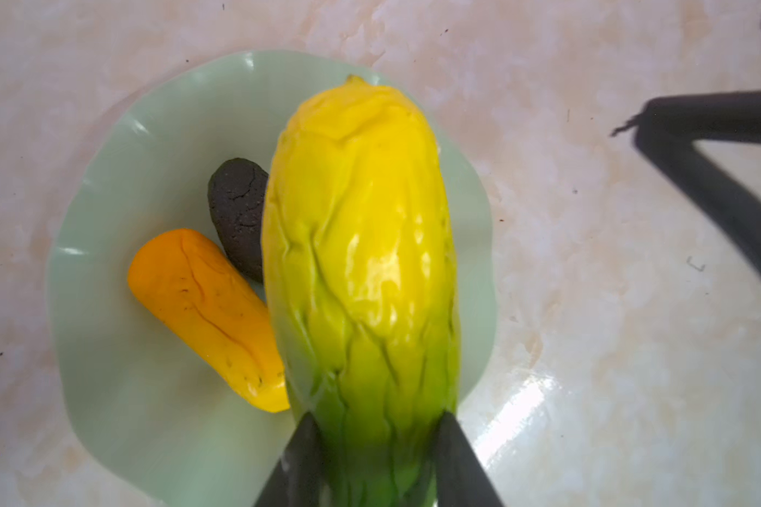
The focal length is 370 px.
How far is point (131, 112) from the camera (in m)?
0.19
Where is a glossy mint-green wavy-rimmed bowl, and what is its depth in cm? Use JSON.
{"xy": [163, 423], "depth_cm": 17.9}
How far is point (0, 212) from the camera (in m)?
0.23
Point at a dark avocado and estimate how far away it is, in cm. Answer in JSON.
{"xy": [235, 185], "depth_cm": 20.7}
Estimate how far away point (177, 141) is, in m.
0.21
